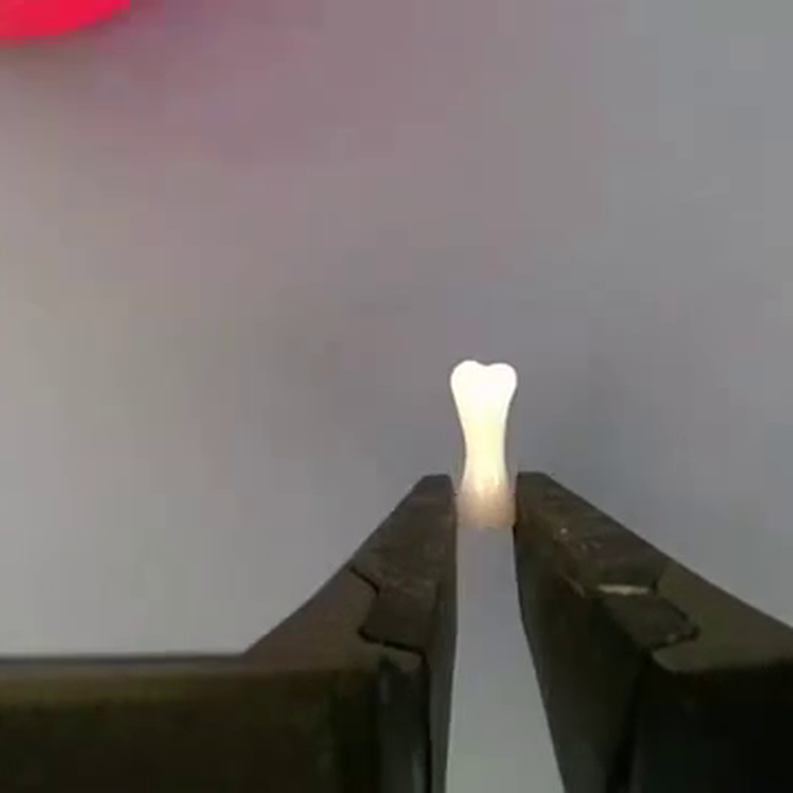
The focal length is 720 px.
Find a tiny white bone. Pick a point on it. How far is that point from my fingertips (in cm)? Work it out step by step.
Where the fingertips would meet: pixel (478, 515), depth ≈ 10.9 cm
Tiny white bone: pixel (483, 419), depth ≈ 11.1 cm
Forward = object depth − fingertip depth = 11.1 − 10.9 = 0.2 cm
Right of the fingertips ≈ 0.1 cm
Down from the fingertips ≈ -1.5 cm
Distance = √(forward² + right² + down²) = √(0.2² + 0.1² + (-1.5)²) = 1.5 cm
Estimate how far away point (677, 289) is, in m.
0.117
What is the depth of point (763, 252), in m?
0.115
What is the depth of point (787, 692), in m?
0.042
